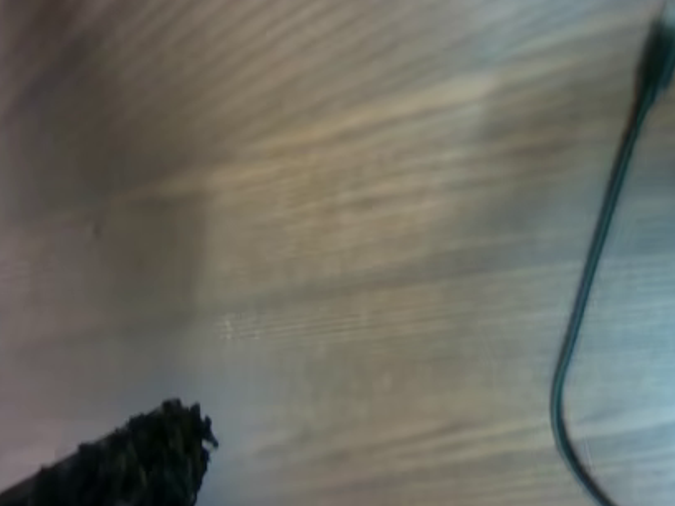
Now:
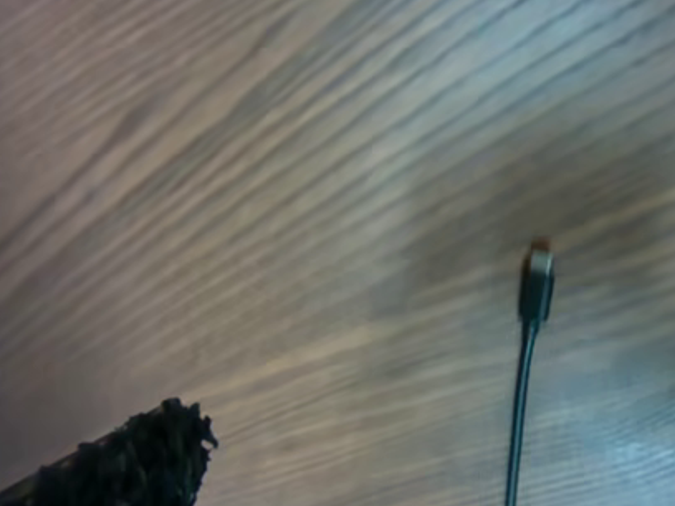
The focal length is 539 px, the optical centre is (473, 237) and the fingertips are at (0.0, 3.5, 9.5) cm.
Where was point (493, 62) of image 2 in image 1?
out of view
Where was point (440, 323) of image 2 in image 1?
[541, 81]
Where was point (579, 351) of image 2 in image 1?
out of view
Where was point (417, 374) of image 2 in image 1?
[508, 140]
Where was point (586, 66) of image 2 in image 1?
out of view
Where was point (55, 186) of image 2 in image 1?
out of view
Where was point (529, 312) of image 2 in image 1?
[649, 76]
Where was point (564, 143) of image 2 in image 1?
out of view
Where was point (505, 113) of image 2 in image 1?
out of view
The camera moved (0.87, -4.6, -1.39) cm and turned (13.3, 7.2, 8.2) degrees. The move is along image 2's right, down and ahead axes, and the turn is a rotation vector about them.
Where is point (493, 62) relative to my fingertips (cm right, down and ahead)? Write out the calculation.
In image 1: out of view, so can't triangulate
Estimated depth: about 19.6 cm
Right of the camera = (x - centre x) * depth / focal length = (493 - 473) * 19.6 / 539 = 0.7 cm
Down from the camera = (y - centre y) * depth / focal length = (62 - 237) * 19.6 / 539 = -6.4 cm
From the fingertips = (right, down, depth) - fingertips = (0.7, -6.4, 19.6) - (0.0, 3.5, 9.5) = (0.7, -9.9, 10.1) cm
Would the fingertips close on that exact spot? no
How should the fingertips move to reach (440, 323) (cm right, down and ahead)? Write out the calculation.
In image 1: (541, 81)
Lens distortion: small
With the camera's turn undone = (541, 81) rotated by (-13.3, -7.2, -8.2) degrees = (458, 208)
Shift in y = 208 - 323 = -115 px
Pixels from centre = 208 - 237 = -29 px
Depth = (focal length * move down - pixels from centre * move ahead) / shift = (539 * (-4.6) - (-29) * (-1.39)) / (-115) = (-2479.4 - 40.31) / (-115) = -2519.71 / (-115) = 21.9 cm
Right of the camera = (x - centre x) * depth / focal length = (440 - 473) * 21.9 / 539 = -1.3 cm
Down from the camera = (y - centre y) * depth / focal length = (323 - 237) * 21.9 / 539 = 3.5 cm
From the fingertips = (right, down, depth) - fingertips = (-1.3, 3.5, 21.9) - (0.0, 3.5, 9.5) = (-1.3, 0.0, 12.4) cm
Would the fingertips close on that exact spot? no
